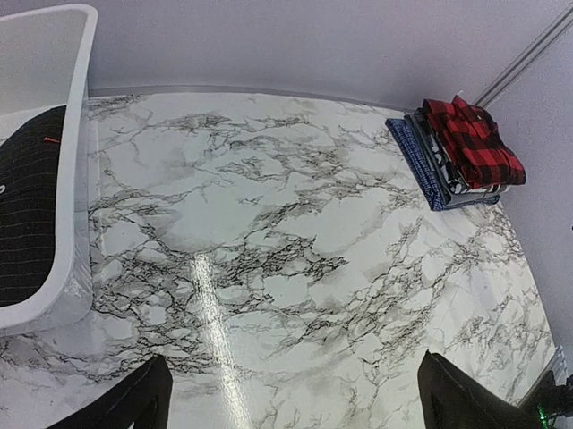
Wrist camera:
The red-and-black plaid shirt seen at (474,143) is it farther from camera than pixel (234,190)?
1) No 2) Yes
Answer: 2)
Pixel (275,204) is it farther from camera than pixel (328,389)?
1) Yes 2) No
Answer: 1)
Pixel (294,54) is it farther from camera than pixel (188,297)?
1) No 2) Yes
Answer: 2)
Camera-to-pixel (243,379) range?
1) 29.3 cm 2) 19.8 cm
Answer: 1)
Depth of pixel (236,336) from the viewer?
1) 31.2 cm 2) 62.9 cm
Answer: 1)
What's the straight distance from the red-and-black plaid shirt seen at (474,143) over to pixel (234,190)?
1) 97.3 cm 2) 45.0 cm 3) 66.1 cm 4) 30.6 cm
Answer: 2)
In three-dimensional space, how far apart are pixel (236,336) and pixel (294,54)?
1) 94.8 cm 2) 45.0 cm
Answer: 2)
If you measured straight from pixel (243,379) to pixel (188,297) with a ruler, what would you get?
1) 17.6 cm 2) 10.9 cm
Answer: 2)
